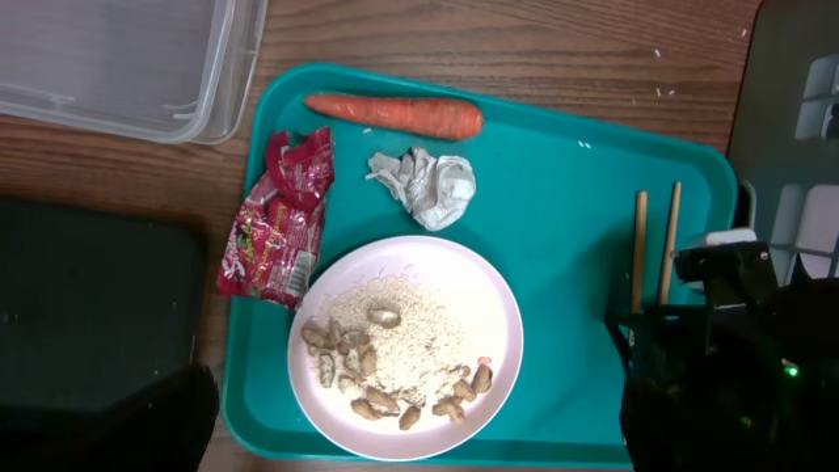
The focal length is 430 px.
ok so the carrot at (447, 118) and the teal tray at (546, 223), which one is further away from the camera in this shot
teal tray
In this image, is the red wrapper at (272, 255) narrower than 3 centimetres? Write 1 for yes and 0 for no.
0
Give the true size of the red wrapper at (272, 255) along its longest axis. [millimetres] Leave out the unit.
115
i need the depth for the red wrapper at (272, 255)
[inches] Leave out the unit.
11.9
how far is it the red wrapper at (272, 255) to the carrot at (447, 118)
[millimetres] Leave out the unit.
158
